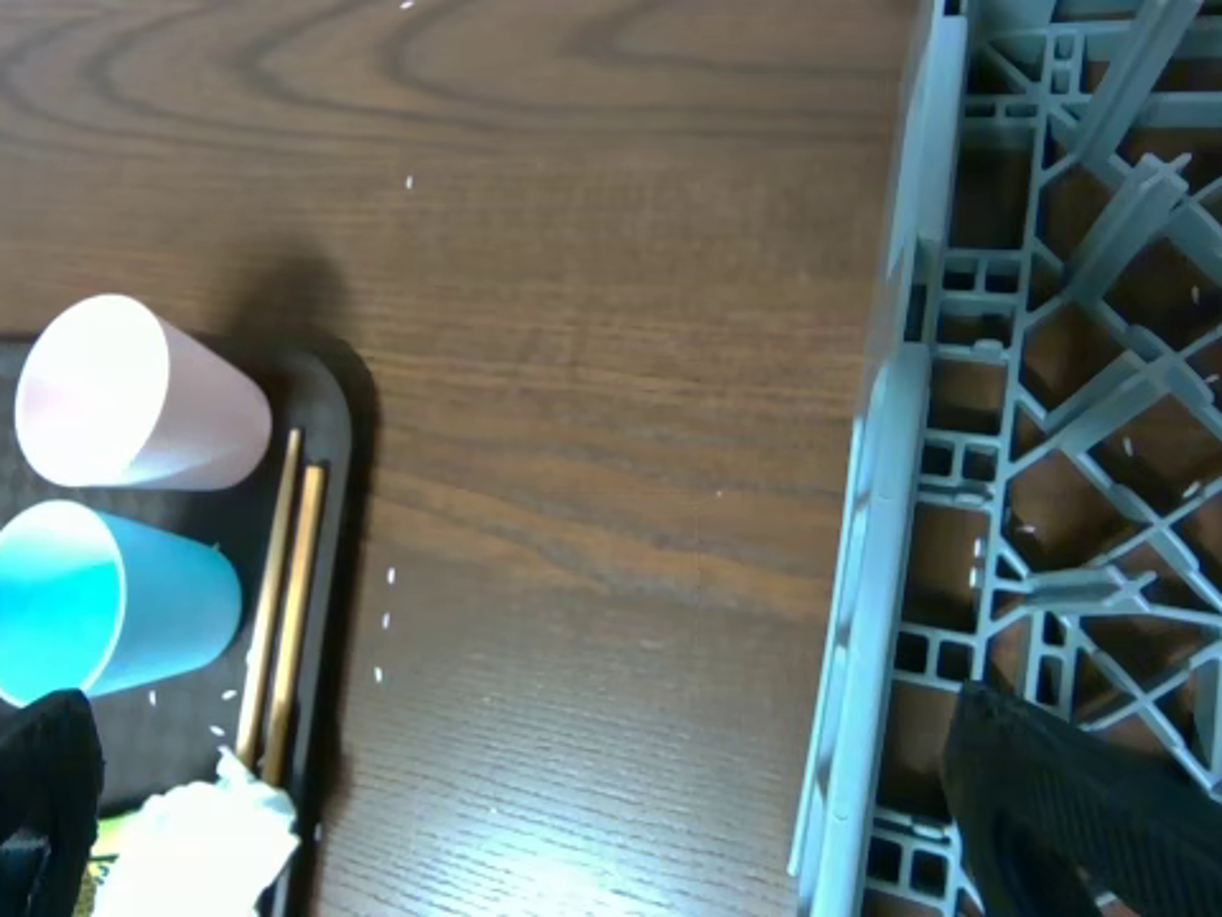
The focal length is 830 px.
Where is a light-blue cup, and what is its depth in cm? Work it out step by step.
Location: (143, 597)
Opposite edges: (92, 511), (115, 687)
Size in pixels = sqrt((115 - 92)^2 + (687 - 511)^2) = 177 px
Physical size ≈ 6.7 cm
Depth = focal length * physical size / size in pixels = 830 * 6.7 / 177 = 31.4 cm
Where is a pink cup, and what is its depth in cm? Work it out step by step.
Location: (143, 416)
Opposite edges: (141, 485), (146, 306)
Size in pixels = sqrt((146 - 141)^2 + (485 - 306)^2) = 179 px
Physical size ≈ 7.0 cm
Depth = focal length * physical size / size in pixels = 830 * 7.0 / 179 = 32.5 cm
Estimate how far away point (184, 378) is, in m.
0.325
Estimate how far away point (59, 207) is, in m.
0.475
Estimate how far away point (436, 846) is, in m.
0.332
